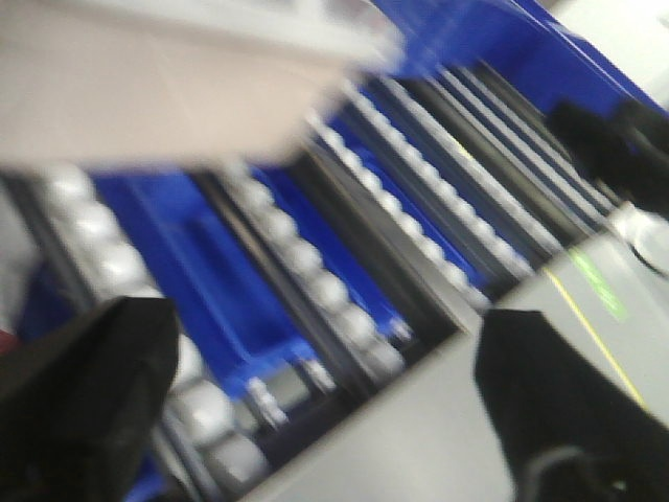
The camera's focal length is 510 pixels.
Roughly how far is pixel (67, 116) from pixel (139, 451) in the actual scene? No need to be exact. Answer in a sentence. The real-world distance between pixel (67, 116) and pixel (139, 451) is approximately 25 centimeters.
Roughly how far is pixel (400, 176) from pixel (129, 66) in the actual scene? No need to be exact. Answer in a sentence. The real-world distance between pixel (400, 176) and pixel (129, 66) is approximately 55 centimeters.
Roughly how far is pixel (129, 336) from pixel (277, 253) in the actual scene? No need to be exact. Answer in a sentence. The real-world distance between pixel (129, 336) and pixel (277, 253) is approximately 40 centimeters.
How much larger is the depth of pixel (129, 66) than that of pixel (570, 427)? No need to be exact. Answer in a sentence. The offset in depth of pixel (129, 66) relative to pixel (570, 427) is 21 centimeters.
